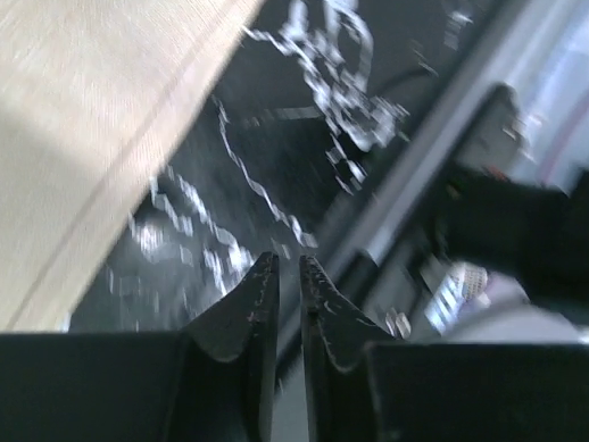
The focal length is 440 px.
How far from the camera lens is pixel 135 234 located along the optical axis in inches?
6.73

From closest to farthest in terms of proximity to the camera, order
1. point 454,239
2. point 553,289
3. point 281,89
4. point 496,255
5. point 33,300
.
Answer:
1. point 33,300
2. point 281,89
3. point 553,289
4. point 496,255
5. point 454,239

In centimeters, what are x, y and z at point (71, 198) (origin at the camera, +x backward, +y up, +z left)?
(-15.3, 0.8, 7.7)

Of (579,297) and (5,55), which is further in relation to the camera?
(579,297)

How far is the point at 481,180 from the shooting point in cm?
28.1

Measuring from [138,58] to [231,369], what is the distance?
12.6 cm

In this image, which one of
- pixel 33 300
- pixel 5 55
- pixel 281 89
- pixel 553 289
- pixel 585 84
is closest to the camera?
pixel 5 55

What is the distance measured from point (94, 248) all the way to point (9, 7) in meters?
0.08

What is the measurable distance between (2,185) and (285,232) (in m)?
0.12

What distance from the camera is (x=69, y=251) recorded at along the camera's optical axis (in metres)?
0.16

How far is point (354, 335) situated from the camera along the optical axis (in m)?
0.08

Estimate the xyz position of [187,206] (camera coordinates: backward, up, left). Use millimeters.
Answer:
(-182, 6, 44)

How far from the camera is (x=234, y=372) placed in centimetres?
7.4

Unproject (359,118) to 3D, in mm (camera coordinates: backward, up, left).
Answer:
(-235, 55, -35)

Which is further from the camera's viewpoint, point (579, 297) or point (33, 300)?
point (579, 297)

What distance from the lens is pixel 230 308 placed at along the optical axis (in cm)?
9.5

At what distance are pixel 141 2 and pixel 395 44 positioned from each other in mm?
141

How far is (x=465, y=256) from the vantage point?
28.0 centimetres

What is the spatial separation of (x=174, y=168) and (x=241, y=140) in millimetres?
33

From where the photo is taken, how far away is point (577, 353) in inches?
1.33

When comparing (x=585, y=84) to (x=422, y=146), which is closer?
(x=422, y=146)

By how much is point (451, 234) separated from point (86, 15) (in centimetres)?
23.0

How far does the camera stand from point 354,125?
9.20 inches
